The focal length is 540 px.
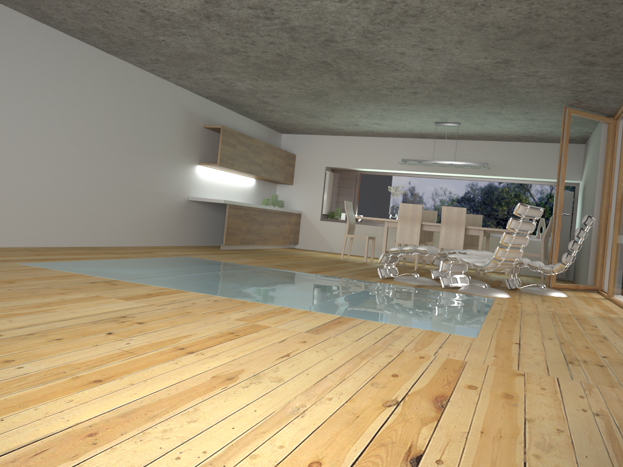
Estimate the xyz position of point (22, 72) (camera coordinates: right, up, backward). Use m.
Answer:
(-3.05, 1.53, -5.69)

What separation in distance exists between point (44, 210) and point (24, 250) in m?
0.67

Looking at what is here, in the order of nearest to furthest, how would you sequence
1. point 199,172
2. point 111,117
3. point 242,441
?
point 242,441
point 111,117
point 199,172

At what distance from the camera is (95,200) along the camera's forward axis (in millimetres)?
6823

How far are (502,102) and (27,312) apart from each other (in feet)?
21.2

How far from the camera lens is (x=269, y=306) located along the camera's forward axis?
3.54m

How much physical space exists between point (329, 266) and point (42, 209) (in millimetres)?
3656

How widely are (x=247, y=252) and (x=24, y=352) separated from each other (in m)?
6.65

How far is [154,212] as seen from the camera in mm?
7938

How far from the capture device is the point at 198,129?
8.80 metres

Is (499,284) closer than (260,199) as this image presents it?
Yes

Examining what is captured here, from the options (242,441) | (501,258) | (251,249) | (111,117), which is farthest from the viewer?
(251,249)

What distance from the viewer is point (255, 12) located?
16.3 feet

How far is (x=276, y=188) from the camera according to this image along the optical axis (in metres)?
11.8

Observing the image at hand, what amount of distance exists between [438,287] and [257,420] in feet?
15.2

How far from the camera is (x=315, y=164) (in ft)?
37.6

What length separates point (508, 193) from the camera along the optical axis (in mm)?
10463

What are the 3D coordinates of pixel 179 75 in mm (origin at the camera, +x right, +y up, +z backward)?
(-1858, 1990, -7573)

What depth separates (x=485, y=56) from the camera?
5.55m

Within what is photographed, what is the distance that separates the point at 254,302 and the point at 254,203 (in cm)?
731

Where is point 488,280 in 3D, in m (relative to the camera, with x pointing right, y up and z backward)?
(2.53, -0.90, -7.69)

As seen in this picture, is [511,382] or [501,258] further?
[501,258]

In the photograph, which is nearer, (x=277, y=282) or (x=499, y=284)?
(x=277, y=282)
